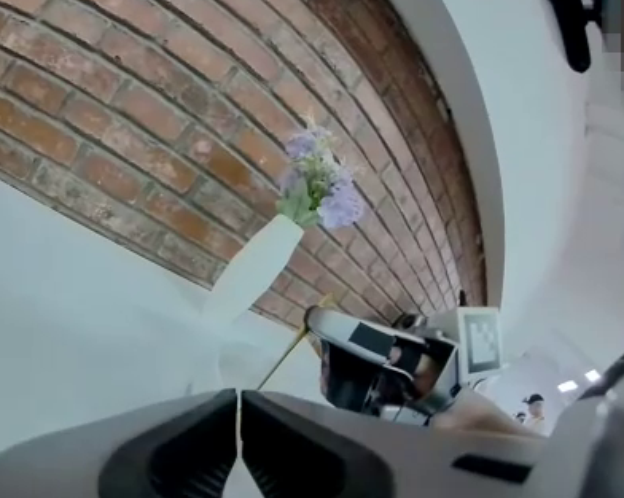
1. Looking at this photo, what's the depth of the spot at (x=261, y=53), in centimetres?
Approximately 34.4 cm.
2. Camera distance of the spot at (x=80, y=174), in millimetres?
Approximately 259 mm.
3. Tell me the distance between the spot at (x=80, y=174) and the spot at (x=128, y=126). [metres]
Approximately 0.110 m.
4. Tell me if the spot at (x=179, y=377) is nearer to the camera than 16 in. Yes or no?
Yes.
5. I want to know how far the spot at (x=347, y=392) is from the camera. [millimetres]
Approximately 226 mm.
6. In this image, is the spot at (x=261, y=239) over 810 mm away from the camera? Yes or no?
No.
